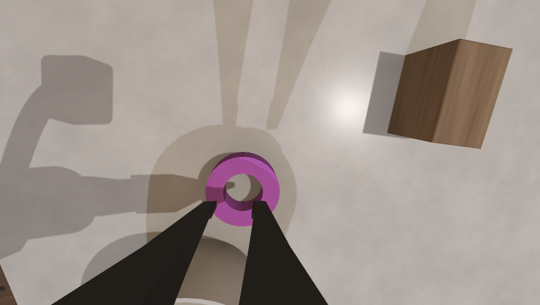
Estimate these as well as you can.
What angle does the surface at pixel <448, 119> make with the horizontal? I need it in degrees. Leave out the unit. 0
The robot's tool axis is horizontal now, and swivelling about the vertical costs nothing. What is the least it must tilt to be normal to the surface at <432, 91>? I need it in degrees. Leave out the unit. 0
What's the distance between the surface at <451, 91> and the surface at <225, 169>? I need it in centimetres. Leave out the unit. 16.6
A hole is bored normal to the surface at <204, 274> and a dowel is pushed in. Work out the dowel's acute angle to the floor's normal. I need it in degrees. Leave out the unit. 85
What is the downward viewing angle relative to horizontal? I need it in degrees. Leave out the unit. 77
